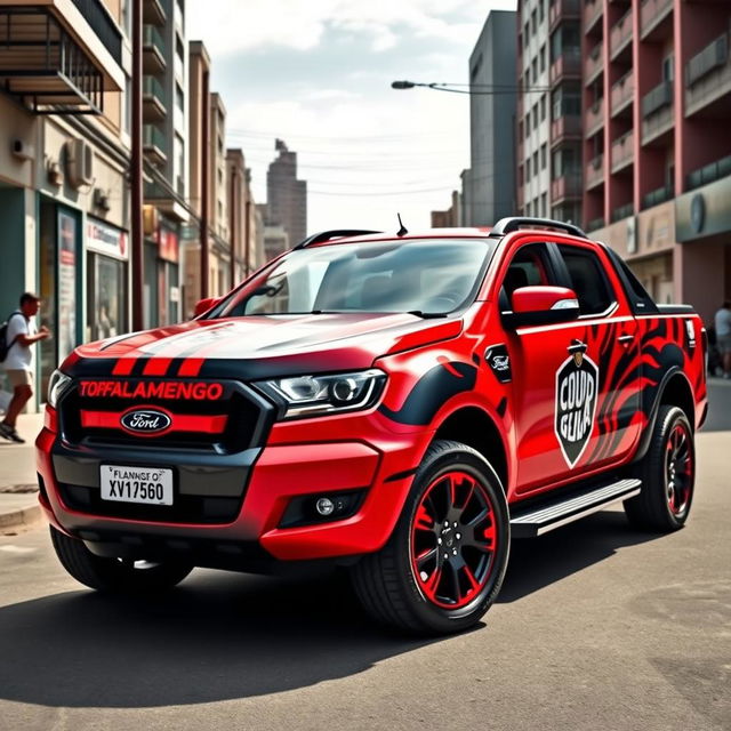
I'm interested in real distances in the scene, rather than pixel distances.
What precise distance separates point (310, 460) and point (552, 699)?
1.21 m

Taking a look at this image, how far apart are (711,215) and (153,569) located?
92.7 feet

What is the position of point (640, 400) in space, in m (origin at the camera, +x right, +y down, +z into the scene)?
(1.63, 0.21, 6.71)

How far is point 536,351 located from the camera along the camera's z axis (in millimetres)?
5527

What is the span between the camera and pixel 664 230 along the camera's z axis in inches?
1437

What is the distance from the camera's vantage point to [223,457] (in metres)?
4.21

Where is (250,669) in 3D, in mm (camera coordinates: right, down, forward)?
(-427, 1132, 4203)

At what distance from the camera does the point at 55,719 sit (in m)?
3.67

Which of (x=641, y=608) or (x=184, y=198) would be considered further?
(x=184, y=198)

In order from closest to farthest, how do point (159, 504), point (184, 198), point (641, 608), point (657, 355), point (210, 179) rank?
1. point (159, 504)
2. point (641, 608)
3. point (657, 355)
4. point (184, 198)
5. point (210, 179)

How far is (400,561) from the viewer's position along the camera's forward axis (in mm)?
4383

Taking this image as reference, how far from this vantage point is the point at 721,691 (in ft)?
12.8

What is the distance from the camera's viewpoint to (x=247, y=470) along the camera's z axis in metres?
4.17

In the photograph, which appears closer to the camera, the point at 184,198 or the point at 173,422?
the point at 173,422

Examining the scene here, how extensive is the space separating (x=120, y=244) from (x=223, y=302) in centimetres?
2075

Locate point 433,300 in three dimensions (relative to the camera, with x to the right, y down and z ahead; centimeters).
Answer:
(32, -31, 538)

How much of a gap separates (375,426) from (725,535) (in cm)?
354

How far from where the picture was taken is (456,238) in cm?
592

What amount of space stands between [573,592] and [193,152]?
53.4 m

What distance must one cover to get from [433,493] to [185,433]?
42.3 inches

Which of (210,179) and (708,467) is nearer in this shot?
(708,467)

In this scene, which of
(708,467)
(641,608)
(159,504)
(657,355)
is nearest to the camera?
(159,504)

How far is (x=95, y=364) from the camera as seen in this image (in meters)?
4.67
